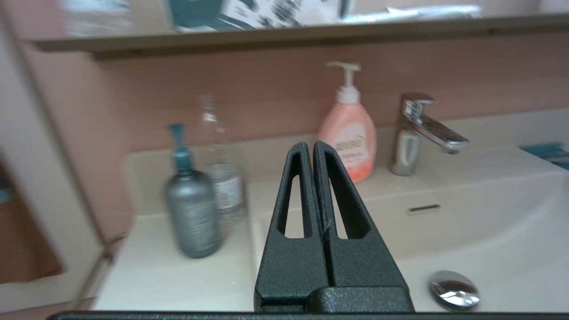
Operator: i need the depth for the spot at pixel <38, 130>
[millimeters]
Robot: The spot at pixel <38, 130> sits about 436 millimeters away.
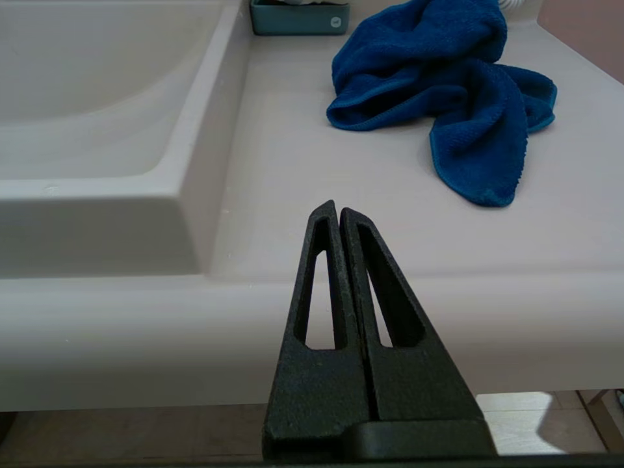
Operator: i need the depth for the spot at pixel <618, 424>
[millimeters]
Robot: The spot at pixel <618, 424> sits about 898 millimeters away.
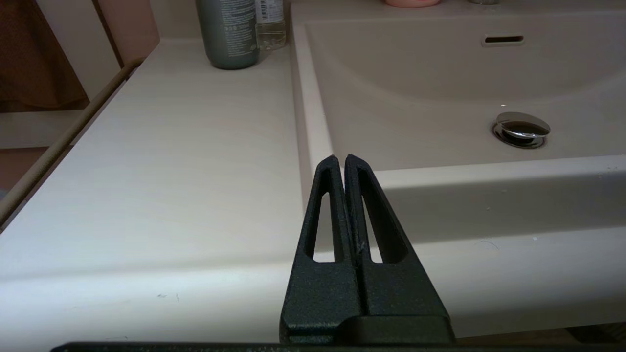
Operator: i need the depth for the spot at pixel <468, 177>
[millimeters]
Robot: The spot at pixel <468, 177> sits about 183 millimeters away.
